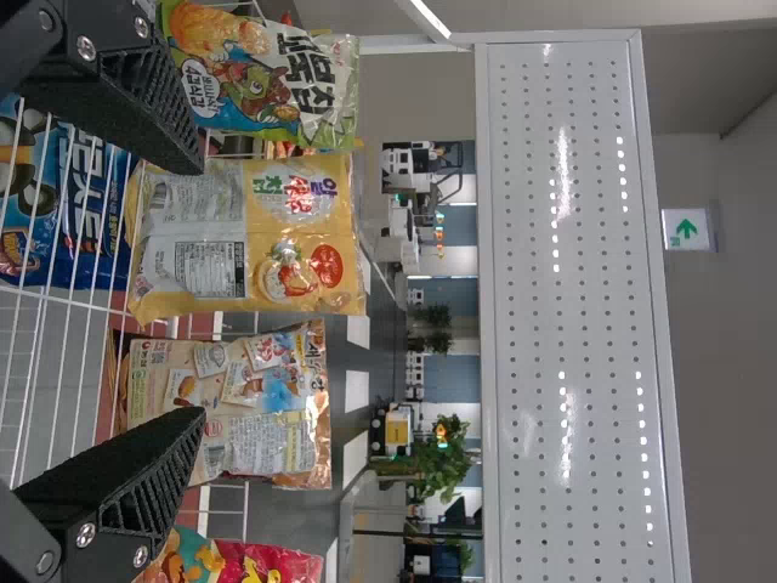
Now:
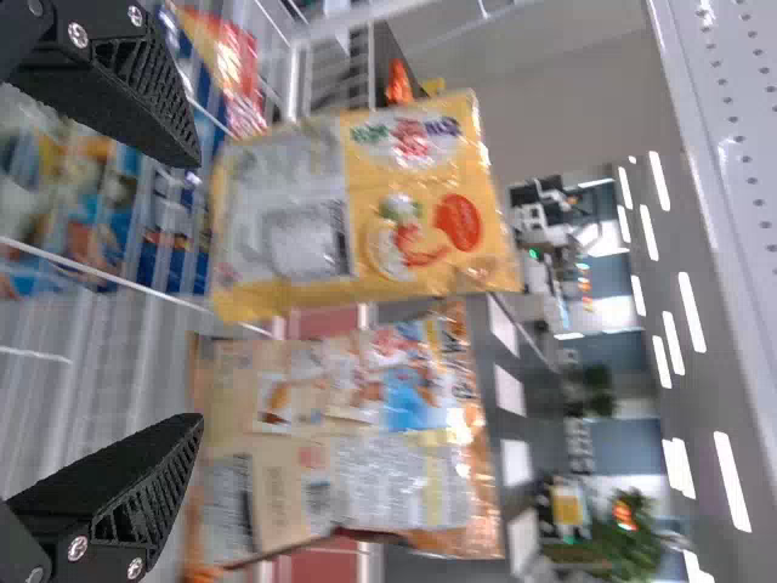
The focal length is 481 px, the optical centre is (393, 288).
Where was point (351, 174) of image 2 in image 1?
[250, 220]
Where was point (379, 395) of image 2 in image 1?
[260, 388]
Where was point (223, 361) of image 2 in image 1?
[142, 357]
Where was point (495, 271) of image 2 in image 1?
[348, 302]
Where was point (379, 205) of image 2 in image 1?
[270, 248]
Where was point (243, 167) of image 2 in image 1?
[159, 196]
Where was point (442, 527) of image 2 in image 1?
[295, 472]
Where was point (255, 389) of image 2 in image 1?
[168, 380]
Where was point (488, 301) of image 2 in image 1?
hidden
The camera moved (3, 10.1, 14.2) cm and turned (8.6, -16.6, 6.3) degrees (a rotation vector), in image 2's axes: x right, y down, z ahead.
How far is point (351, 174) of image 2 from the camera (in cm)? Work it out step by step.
Same point in image 1: (250, 220)
Lens distortion: small
Corrected for the turn = (250, 220) rotated by (-8.6, 16.6, -6.3) degrees = (392, 302)
Shift in y = 302 − 174 = 128 px
Pixels from centre = 302 − 288 = 14 px
Depth = (focal length × move down − pixels from centre × move ahead) / shift = (481 × 10.1 − 14 × 14.2) / 128 = (4858.1 − 198.8) / 128 = 4659.3 / 128 = 36.4 cm
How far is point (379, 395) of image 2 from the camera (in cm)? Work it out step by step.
Same point in image 1: (260, 388)
Lens distortion: small
Corrected for the turn = (260, 388) rotated by (-8.6, 16.6, -6.3) degrees = (416, 469)
Shift in y = 469 − 395 = 74 px
Pixels from centre = 469 − 288 = 181 px
Depth = (focal length × move down − pixels from centre × move ahead) / shift = (481 × 10.1 − 181 × 14.2) / 74 = (4858.1 − 2570.2) / 74 = 2287.9 / 74 = 30.9 cm
